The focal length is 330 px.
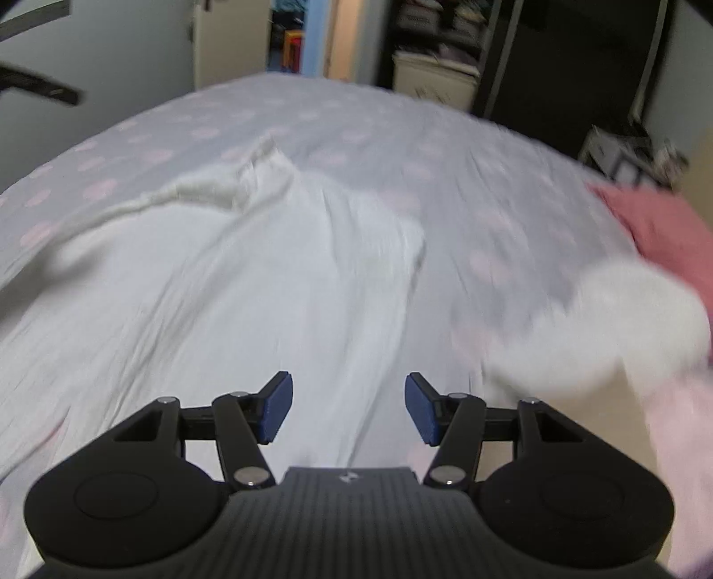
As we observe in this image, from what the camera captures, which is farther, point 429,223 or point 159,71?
point 159,71

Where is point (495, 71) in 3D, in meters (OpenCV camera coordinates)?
(0.829, -1.322, 1.445)

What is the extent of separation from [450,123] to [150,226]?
914 mm

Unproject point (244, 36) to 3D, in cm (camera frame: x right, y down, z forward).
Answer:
(-75.9, -184.7, 168.0)

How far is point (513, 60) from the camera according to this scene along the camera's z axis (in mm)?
1343

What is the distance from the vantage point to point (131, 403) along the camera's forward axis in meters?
0.229

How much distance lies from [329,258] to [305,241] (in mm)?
44

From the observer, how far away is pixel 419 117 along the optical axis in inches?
35.11

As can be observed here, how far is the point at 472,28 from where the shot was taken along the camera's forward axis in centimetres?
140.3

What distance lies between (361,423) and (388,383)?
4.8 centimetres

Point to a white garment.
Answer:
(250, 285)

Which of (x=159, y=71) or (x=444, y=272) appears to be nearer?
(x=444, y=272)

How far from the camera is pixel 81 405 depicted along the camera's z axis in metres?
0.211

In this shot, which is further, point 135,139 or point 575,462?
point 135,139

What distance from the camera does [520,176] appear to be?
0.706m

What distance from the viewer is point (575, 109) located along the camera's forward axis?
132.3cm

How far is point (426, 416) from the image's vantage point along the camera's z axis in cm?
9.9

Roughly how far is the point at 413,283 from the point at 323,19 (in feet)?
11.009
